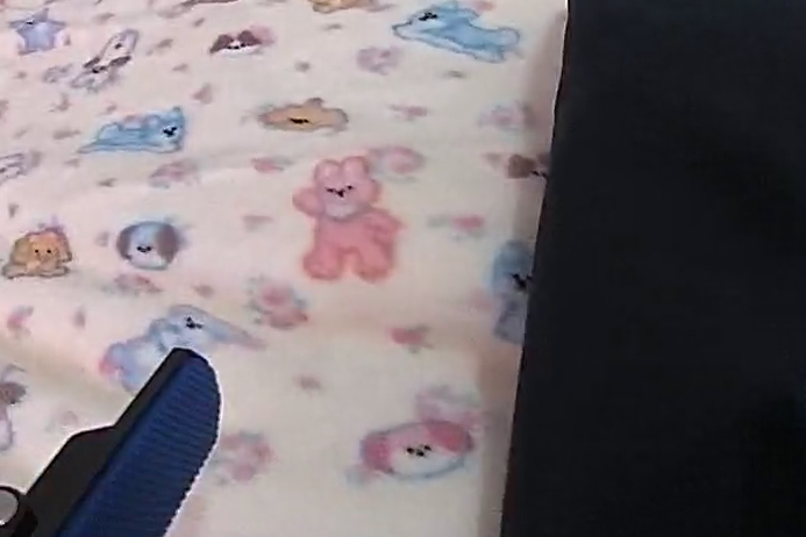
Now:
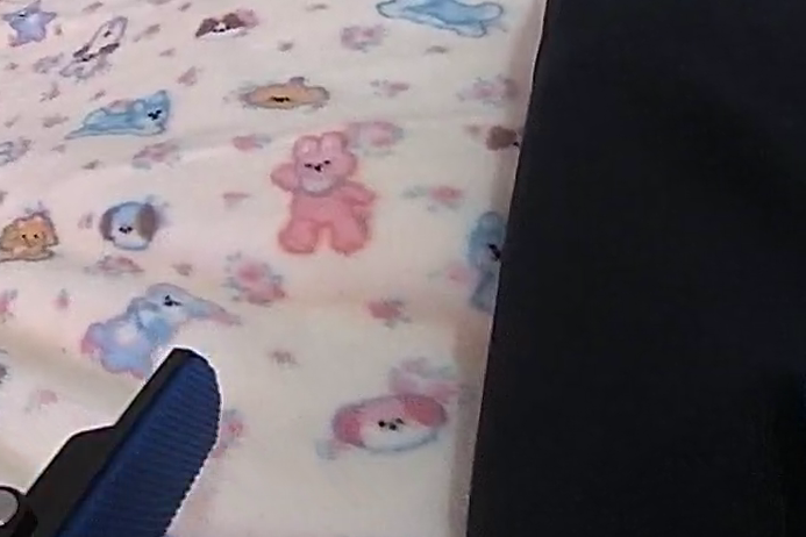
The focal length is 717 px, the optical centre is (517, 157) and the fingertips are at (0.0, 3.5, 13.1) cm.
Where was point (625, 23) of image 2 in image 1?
[644, 55]
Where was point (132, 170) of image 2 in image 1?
[149, 188]
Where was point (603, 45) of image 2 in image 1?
[623, 77]
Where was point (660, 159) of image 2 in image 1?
[684, 197]
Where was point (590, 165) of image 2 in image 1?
[616, 201]
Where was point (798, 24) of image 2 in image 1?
out of view
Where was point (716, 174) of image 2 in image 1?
[739, 213]
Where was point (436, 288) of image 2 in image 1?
[460, 316]
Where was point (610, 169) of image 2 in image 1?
[635, 205]
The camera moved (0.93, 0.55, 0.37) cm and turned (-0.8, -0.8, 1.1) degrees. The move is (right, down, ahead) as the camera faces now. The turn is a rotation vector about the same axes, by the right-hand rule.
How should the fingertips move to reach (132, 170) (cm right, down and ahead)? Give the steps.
Match in image 1: (149, 188)
Lens distortion: too large to triangulate
Depth by eye ≈ 21.7 cm
Right of the camera ≈ -13.0 cm
Down from the camera ≈ 0.4 cm
Offset = (right, down, depth) - fingertips = (-13.0, 0.4, 21.7) - (0.0, 3.5, 13.1) = (-13.0, -3.1, 8.6) cm
Would the fingertips close on that exact spot? no
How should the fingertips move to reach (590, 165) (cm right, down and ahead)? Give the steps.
Match in image 1: (616, 201)
Lens distortion: small
Without the rotation = (616, 201) rotated by (0.8, 0.8, -1.1) degrees = (627, 189)
Parallax in x = 627 - 590 = 37 px
Pixels from centre = 627 - 517 = 110 px
Depth = (focal length · move right - pixels from centre · move ahead) / parallax = (717 · 0.93 - 110 · 0.37) / 37 = (666.81 - 40.7) / 37 = 626.11 / 37 = 16.9 cm
Right of the camera = (x - centre x) · depth / focal length = (590 - 517) · 16.9 / 717 = 1.7 cm
Down from the camera = (y - centre y) · depth / focal length = (165 - 157) · 16.9 / 717 = 0.2 cm
Offset = (right, down, depth) - fingertips = (1.7, 0.2, 16.9) - (0.0, 3.5, 13.1) = (1.7, -3.3, 3.8) cm
Would the fingertips close on that exact spot? no
